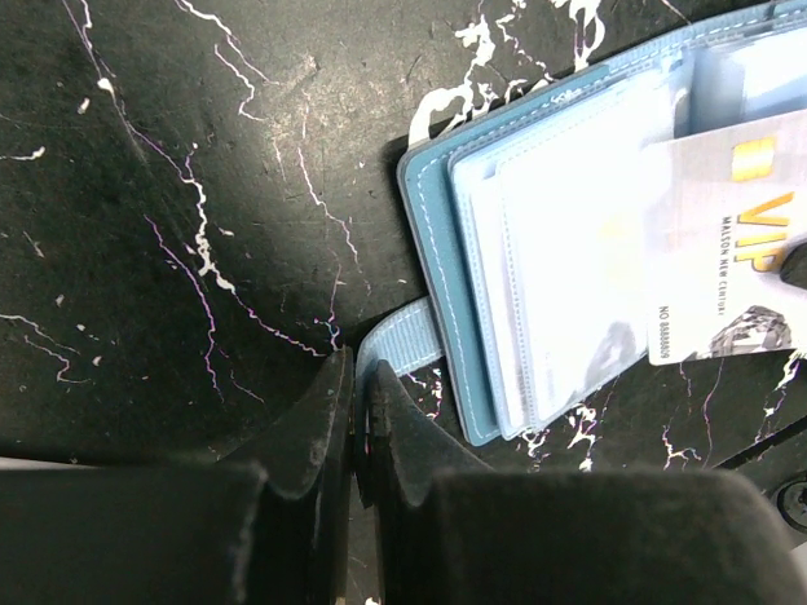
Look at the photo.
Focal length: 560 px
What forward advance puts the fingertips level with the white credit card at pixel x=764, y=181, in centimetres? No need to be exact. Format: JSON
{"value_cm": 3}

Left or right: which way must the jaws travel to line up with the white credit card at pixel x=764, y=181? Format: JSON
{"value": "right"}

